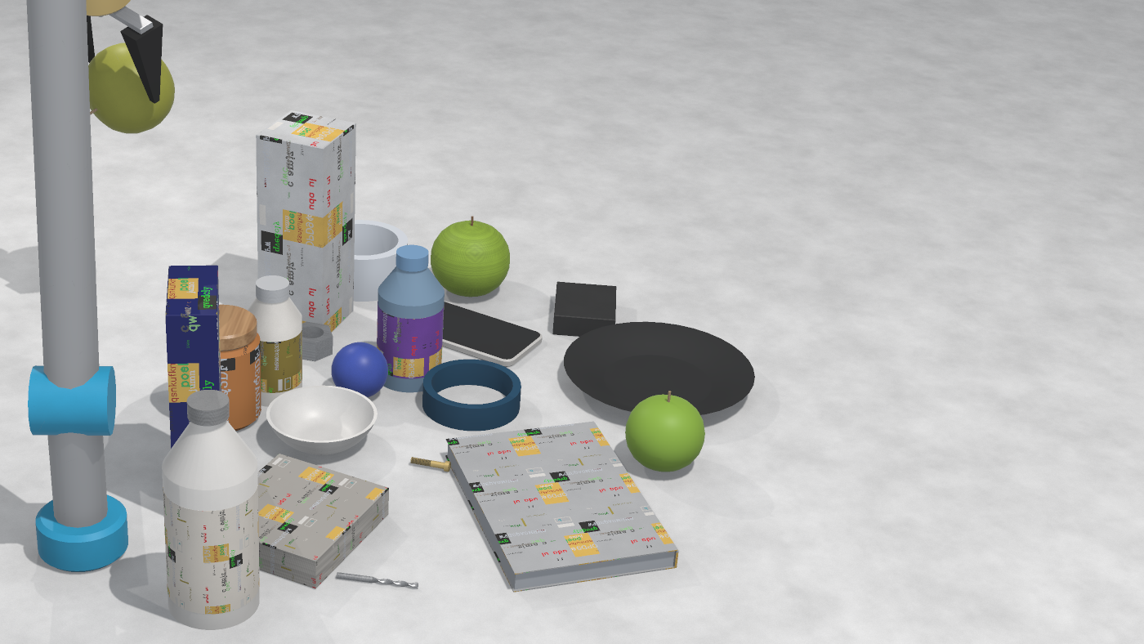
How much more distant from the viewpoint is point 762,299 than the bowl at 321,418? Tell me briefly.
By about 0.9 feet.
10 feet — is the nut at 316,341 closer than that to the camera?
Yes
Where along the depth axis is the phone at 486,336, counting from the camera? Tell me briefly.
The camera is 5.8 feet from the phone at 486,336.
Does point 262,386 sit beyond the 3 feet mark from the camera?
Yes
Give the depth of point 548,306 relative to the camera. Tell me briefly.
It's roughly 6.0 feet from the lens.
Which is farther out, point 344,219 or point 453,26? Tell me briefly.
Point 453,26 sits farther back.
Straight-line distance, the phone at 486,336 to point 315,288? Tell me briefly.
Just about 0.6 feet.
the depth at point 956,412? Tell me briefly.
Approximately 5.6 feet.
